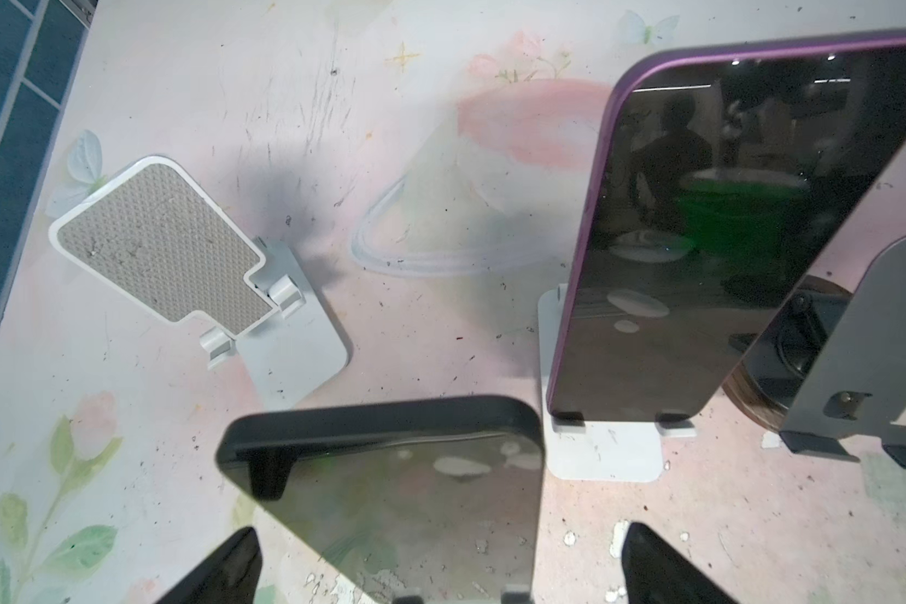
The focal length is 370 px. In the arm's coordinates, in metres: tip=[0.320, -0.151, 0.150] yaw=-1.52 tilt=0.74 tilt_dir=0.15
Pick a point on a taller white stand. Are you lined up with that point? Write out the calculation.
Taller white stand: at (604, 457)
Going straight down, the gripper lands at: (441, 528)
Gap right in the image ~ 0.084 m
Gap up in the image ~ 0.008 m
Image right, in the arm's axes = (cos(yaw), sin(yaw)) = (cos(-1.52), sin(-1.52)) = (0.051, -0.999)
Image up, in the arm's axes = (-sin(yaw), cos(yaw)) = (0.999, 0.051)
Move = gap right * image right + gap up * image up = 0.084 * (0.051, -0.999) + 0.008 * (0.999, 0.051) = (0.012, -0.084) m
Goal = tip + move = (0.320, -0.151) + (0.012, -0.084) = (0.332, -0.235) m
Length of the move = sqrt(0.012**2 + (-0.084)**2) = 0.085 m
Lined up (within 0.02 m)? 0.085 >= 0.02, so no
